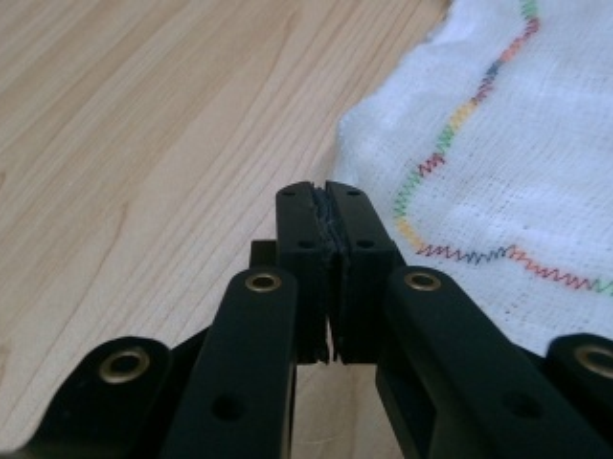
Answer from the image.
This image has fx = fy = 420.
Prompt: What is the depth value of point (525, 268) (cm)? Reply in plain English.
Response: Point (525, 268) has a depth from the camera of 10.6 cm.

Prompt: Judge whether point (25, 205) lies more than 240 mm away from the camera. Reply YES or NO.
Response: NO

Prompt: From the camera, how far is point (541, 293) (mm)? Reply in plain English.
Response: The estimated depth of point (541, 293) from the camera is 103 mm.

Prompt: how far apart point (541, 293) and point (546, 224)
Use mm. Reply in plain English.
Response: A straight line from point (541, 293) to point (546, 224) would be 20 mm long.

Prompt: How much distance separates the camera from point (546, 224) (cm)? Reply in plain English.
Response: The depth of point (546, 224) is 11.2 cm.

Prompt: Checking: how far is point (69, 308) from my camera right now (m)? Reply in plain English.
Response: Point (69, 308) is at a depth of 0.143 m.

